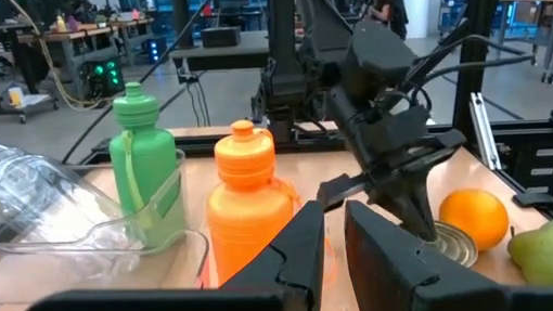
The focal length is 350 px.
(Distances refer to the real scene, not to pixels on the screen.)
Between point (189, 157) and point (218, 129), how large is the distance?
0.425 feet

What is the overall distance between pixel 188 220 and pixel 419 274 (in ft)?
1.524

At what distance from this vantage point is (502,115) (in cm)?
294.2

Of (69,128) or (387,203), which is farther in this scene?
(69,128)

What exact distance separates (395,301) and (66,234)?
413mm

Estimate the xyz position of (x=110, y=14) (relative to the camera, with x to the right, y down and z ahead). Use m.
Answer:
(-2.279, -1.939, 4.922)

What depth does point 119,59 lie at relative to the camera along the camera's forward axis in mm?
5085

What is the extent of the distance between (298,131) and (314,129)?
0.050m

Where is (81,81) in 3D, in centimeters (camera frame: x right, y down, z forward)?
(-225.2, -85.7, 419.2)

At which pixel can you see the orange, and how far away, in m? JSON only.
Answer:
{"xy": [474, 221], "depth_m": 0.365}

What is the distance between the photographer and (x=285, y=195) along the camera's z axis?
0.290m

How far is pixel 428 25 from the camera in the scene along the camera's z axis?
531.8cm

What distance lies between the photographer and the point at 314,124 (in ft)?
2.401

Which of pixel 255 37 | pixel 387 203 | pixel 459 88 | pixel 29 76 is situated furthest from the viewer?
pixel 29 76

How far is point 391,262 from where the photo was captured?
0.066 meters

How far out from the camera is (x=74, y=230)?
0.391m

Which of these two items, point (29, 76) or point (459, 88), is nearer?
point (459, 88)

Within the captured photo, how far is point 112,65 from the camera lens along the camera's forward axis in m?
4.480
